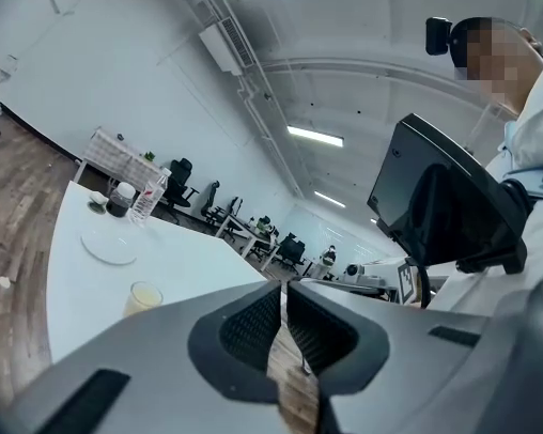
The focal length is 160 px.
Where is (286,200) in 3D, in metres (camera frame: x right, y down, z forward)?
(0.571, -0.614, 5.919)

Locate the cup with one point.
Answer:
[140,298]

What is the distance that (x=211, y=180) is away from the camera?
11.693 feet

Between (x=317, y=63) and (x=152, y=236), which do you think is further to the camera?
(x=317, y=63)

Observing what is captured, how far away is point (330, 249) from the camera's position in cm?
419.3

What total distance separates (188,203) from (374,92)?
369.7 cm

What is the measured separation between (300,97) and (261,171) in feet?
7.649

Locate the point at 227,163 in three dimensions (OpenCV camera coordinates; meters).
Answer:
(-1.077, -1.284, 3.694)

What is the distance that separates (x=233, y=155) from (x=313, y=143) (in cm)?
222.1

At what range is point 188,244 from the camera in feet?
2.219

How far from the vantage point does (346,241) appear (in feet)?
16.965

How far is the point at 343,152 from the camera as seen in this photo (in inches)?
146.04

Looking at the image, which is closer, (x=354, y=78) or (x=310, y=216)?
(x=354, y=78)

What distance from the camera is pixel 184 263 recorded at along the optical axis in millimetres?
517

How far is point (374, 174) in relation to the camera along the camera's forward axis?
3688mm

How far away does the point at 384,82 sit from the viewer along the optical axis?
1.554m

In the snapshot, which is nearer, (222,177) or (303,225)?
(222,177)

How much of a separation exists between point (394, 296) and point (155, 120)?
3.365 metres
